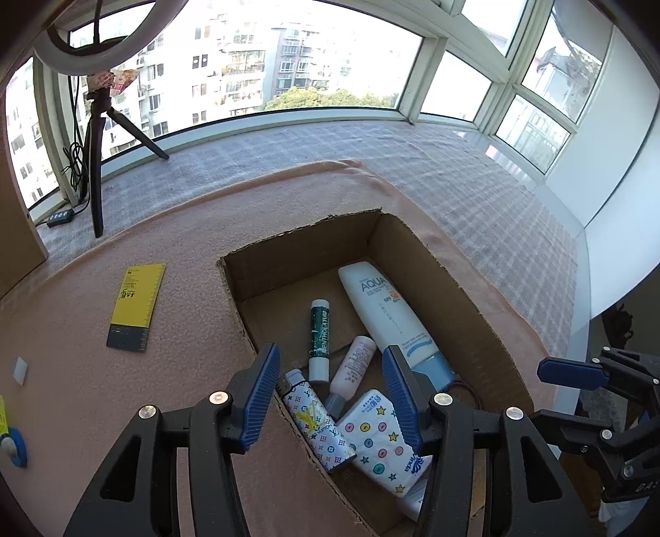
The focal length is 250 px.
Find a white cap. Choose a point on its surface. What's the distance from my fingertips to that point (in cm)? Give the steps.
Where the fingertips would meet: pixel (331, 348), depth ≈ 13.1 cm
White cap: pixel (319, 366), depth ≈ 18.8 cm
Ahead = object depth - fingertip depth = 18.8 - 13.1 = 5.7 cm
Right of the fingertips ≈ -0.9 cm
Down from the fingertips ≈ 3.0 cm
Straight-line distance = √(ahead² + right² + down²) = √(5.7² + (-0.9)² + 3.0²) = 6.5 cm
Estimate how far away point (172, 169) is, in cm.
32.6
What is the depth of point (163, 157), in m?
0.33
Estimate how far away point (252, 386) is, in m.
0.09
